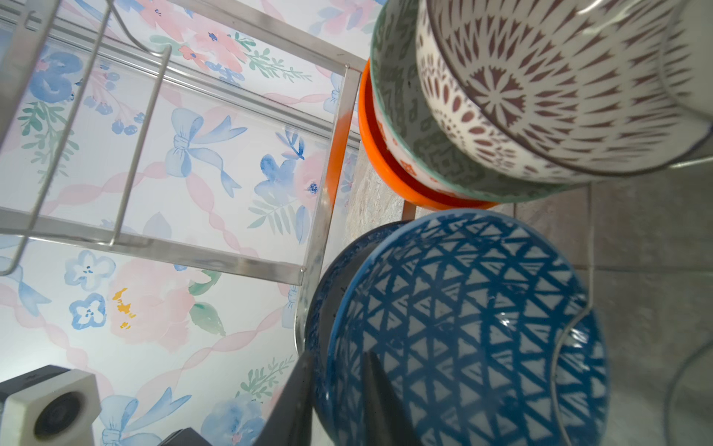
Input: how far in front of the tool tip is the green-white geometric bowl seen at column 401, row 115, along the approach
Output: ~5.6 cm
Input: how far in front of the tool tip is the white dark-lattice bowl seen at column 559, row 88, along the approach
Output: ~7.2 cm
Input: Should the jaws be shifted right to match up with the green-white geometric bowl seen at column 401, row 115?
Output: Yep
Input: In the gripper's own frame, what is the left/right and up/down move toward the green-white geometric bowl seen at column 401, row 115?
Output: Right by 3.0 cm, up by 7.8 cm
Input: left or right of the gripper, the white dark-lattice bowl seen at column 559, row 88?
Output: Right
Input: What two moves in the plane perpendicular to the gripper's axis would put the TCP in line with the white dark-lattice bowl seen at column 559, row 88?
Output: Right by 10.9 cm, up by 8.8 cm
